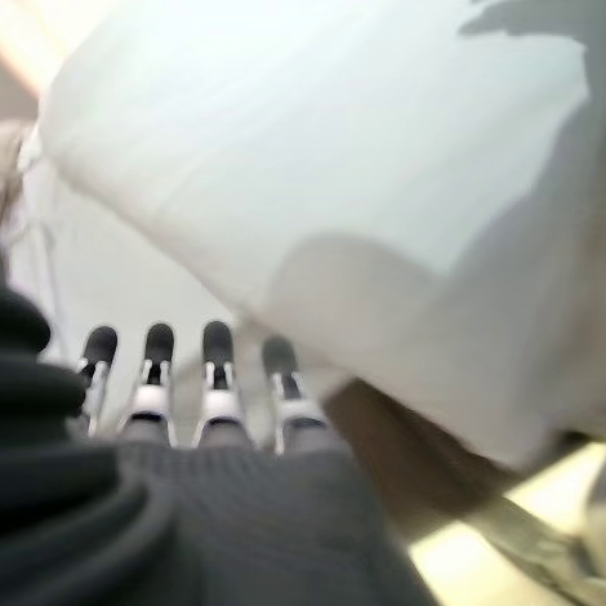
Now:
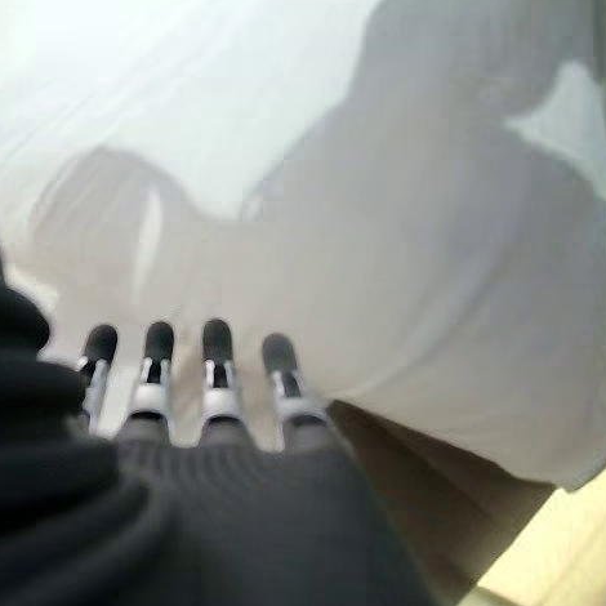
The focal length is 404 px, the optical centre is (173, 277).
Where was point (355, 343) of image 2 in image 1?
[350, 329]
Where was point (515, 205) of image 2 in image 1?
[497, 248]
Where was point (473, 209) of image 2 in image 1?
[462, 247]
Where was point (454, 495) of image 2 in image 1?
[430, 457]
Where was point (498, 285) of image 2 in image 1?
[465, 306]
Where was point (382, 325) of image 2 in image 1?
[371, 320]
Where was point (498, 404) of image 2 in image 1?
[447, 389]
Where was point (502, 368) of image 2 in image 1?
[454, 364]
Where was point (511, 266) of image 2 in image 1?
[480, 293]
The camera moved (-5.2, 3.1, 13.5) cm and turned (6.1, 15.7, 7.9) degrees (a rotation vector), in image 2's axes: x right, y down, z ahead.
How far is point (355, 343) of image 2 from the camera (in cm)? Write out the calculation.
Same point in image 1: (350, 329)
Lens distortion: small
Without the rotation = (350, 329) rotated by (-6.1, -15.7, -7.9) degrees = (239, 352)
Disparity in x = 239 - 355 = -116 px
Pixels from centre = 239 - 173 = 66 px
Depth = (focal length * move right - pixels from centre * move ahead) / disparity = (404 * (-5.2) - 66 * 13.5) / (-116) = (-2100.8 - 891) / (-116) = -2991.8 / (-116) = 25.8 cm
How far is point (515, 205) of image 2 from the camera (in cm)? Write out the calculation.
Same point in image 1: (497, 248)
Lens distortion: too large to triangulate
Depth ≈ 25.1 cm
